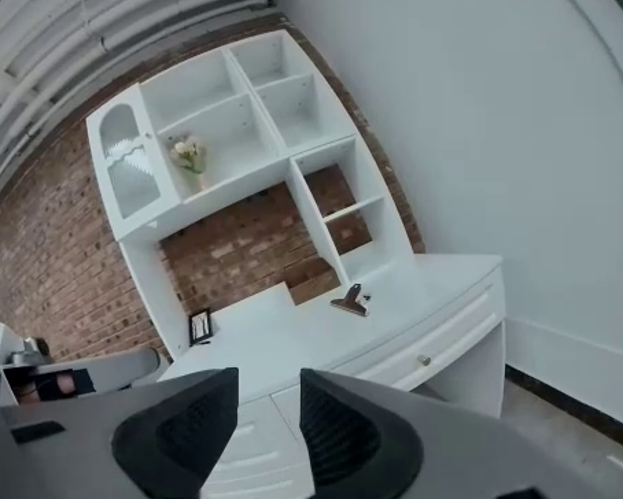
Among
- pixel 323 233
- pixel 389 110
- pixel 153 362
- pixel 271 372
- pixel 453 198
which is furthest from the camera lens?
pixel 389 110

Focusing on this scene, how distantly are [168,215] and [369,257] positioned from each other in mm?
885

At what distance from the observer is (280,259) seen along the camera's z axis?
1.006 m

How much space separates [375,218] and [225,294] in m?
0.783

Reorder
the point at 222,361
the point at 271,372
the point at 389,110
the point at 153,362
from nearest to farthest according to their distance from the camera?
the point at 153,362, the point at 271,372, the point at 222,361, the point at 389,110

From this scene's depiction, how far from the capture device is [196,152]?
2.410ft

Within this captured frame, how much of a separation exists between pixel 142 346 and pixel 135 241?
656mm

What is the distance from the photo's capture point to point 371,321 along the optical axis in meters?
0.444

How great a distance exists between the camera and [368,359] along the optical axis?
0.366 m

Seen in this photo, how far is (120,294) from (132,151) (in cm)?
78.2

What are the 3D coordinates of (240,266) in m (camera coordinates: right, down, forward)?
(-0.343, 0.082, 0.967)

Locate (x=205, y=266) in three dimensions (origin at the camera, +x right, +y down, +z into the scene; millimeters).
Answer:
(-522, 80, 930)

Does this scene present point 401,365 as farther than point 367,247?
No

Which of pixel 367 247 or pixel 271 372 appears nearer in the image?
pixel 271 372

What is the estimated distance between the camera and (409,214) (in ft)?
3.806

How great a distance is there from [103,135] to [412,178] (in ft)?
4.746

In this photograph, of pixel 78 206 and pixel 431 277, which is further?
pixel 78 206

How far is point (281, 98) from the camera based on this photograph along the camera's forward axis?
2.696 feet

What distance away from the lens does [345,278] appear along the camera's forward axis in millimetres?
743

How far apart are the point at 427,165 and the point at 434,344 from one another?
0.800m

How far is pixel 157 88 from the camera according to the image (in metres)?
0.655

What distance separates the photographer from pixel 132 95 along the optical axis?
1.872ft

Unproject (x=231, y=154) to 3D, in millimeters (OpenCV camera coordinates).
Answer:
(-364, -462, 896)
